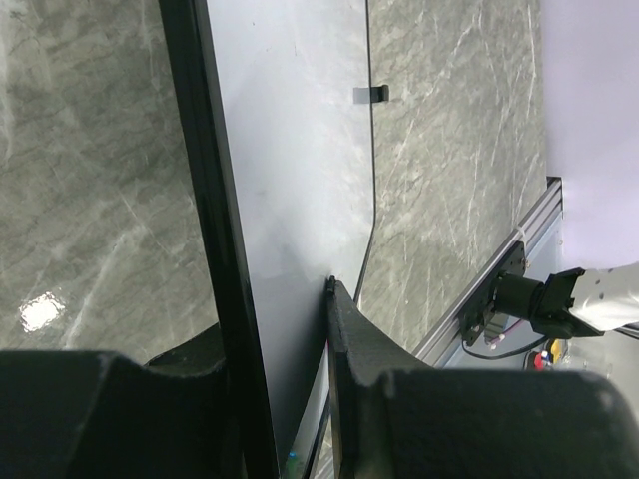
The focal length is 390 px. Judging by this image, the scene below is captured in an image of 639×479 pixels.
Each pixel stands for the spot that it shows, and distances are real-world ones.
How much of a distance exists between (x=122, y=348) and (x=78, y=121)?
0.142m

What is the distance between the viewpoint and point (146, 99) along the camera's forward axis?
0.777 ft

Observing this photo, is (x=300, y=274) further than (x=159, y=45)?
No

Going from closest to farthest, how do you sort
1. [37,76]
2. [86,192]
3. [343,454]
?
[343,454] < [37,76] < [86,192]

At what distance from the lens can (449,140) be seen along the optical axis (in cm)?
46.5

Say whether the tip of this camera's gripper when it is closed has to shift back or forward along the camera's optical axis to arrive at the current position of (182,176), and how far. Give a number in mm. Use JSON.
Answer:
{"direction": "forward", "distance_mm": 111}

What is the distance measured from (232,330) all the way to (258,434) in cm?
2.0

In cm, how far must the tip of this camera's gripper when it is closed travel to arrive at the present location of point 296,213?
5.2

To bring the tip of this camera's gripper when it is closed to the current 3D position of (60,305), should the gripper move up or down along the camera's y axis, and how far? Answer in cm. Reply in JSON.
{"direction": "down", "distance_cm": 2.0}

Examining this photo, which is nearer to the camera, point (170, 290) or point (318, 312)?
point (318, 312)

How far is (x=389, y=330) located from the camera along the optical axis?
17.82 inches

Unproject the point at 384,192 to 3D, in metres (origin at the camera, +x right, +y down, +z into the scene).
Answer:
(0.068, -0.051, 0.401)

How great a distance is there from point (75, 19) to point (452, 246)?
452 millimetres

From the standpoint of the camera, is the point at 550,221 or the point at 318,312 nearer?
the point at 318,312

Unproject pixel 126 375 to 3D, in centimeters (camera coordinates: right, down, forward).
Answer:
(-1.7, 1.2, 3.4)

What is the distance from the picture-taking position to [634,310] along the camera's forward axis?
1.397ft

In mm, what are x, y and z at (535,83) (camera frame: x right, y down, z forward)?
(336, -246, 598)

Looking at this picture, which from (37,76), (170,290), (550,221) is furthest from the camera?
(550,221)

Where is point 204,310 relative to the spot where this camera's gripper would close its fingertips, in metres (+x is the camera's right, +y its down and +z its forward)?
(-0.078, 0.033, 0.140)

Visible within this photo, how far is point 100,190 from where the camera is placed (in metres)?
0.229

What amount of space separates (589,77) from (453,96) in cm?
33.3

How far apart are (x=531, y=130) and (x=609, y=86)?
13.4 cm

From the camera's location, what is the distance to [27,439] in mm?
31

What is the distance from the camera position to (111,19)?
21.7 centimetres

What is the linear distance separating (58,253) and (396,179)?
307 mm

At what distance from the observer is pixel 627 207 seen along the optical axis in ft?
2.268

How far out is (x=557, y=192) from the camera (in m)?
0.739
